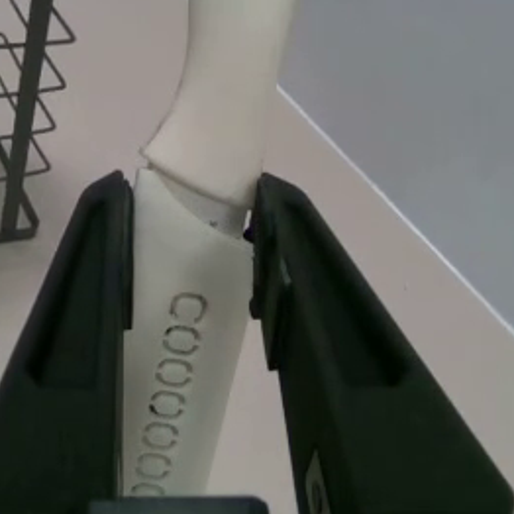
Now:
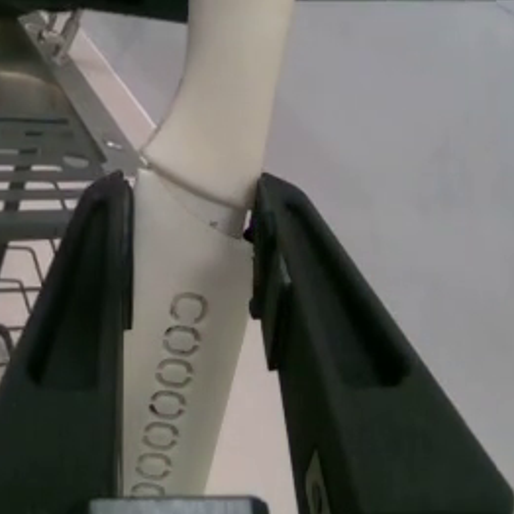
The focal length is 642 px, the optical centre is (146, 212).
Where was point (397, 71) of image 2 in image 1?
out of view
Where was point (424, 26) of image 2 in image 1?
out of view
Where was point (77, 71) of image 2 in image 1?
out of view
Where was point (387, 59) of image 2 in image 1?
out of view
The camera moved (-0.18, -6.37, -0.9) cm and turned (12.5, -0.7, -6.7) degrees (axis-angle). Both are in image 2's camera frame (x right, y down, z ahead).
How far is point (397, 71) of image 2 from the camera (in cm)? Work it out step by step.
Match in image 1: out of view, so can't triangulate
Depth by eye: about 63.5 cm
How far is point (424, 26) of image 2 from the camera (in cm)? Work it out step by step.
Match in image 1: out of view, so can't triangulate
Depth by eye: about 60.7 cm
